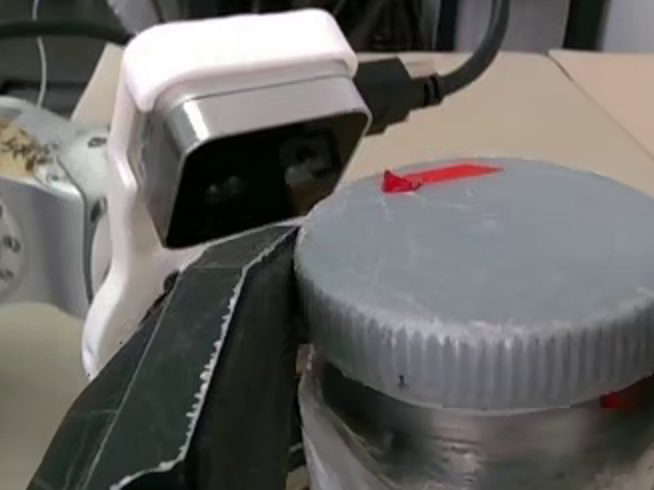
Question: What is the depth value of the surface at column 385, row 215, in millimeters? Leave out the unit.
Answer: 106

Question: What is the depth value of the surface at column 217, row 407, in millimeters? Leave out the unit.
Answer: 67

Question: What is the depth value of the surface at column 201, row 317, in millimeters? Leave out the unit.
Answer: 76

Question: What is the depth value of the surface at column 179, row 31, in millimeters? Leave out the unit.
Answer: 150

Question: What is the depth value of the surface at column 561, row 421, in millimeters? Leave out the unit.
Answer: 83

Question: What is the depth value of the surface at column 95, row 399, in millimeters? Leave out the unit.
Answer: 70

